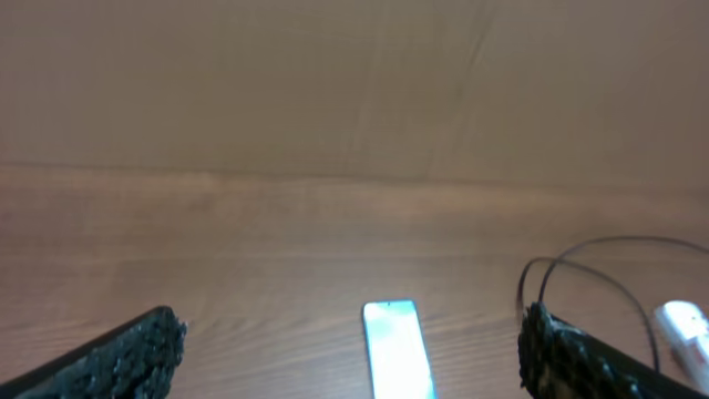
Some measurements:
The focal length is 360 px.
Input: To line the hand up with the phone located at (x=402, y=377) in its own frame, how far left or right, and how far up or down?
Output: 0.059 m to the right; 0.322 m down
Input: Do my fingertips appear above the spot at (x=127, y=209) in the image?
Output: no
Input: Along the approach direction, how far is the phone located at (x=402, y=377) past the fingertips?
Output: 0.233 m
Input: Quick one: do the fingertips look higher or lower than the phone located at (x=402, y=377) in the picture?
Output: higher
